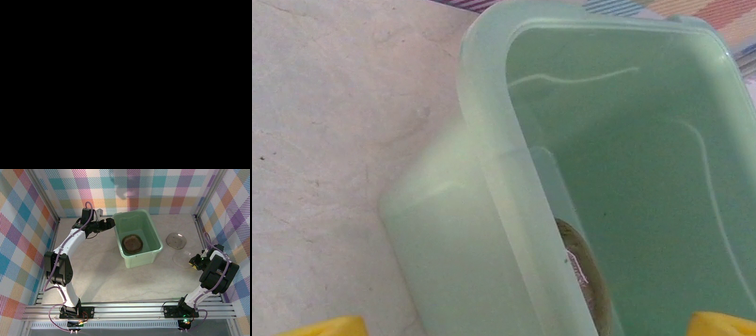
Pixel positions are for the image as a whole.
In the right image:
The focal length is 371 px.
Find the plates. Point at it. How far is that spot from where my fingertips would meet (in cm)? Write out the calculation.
Where the fingertips would meet: pixel (526, 334), depth ≈ 9.3 cm
Plates: pixel (585, 273), depth ≈ 34.1 cm
Ahead = object depth - fingertip depth = 34.1 - 9.3 = 24.8 cm
Right of the fingertips ≈ 5.7 cm
Down from the fingertips ≈ 3.8 cm
Distance = √(ahead² + right² + down²) = √(24.8² + 5.7² + 3.8²) = 25.7 cm
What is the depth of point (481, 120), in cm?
12.0
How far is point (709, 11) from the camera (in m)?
0.515
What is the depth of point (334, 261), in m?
0.252
